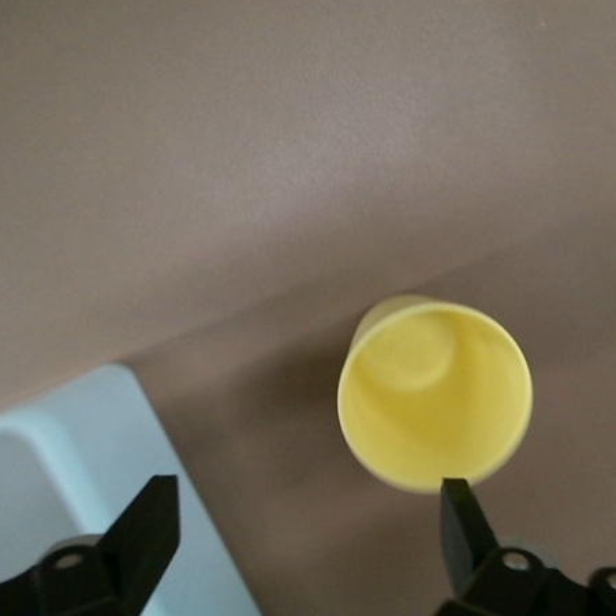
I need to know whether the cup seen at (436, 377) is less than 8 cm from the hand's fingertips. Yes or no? No.
